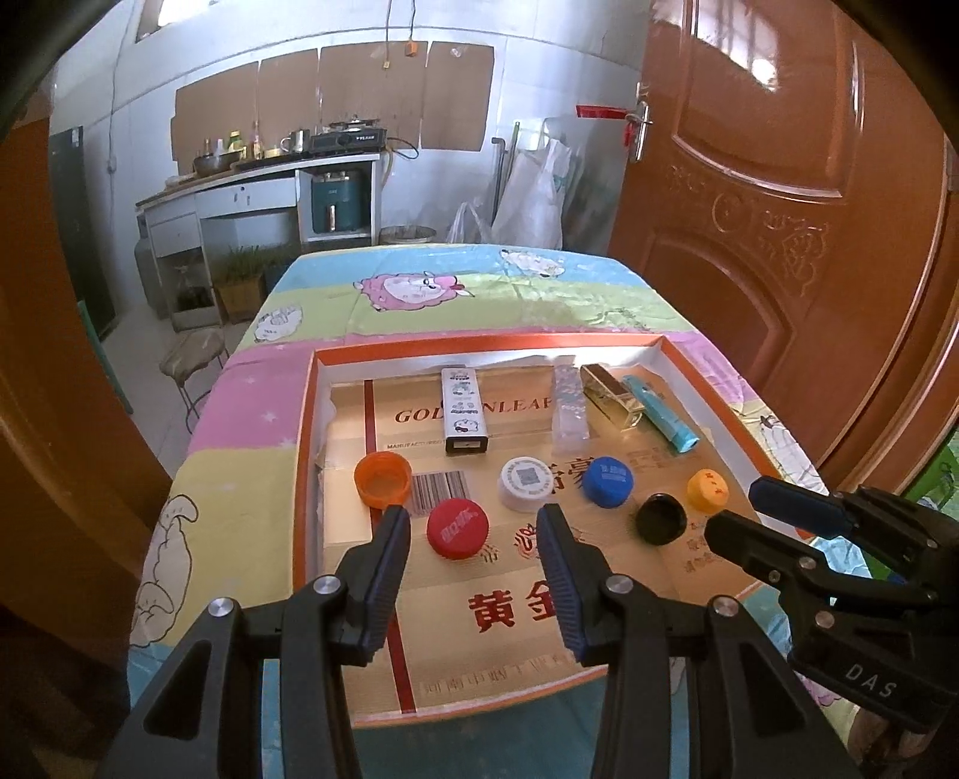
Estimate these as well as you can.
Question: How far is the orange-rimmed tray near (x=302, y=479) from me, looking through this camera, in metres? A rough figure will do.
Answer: 0.17

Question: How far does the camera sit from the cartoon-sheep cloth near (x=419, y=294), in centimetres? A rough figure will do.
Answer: 38

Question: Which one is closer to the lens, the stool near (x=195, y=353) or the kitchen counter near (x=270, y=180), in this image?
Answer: stool

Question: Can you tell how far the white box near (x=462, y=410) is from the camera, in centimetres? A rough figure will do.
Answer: 23

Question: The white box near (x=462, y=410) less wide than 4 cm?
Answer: Yes.

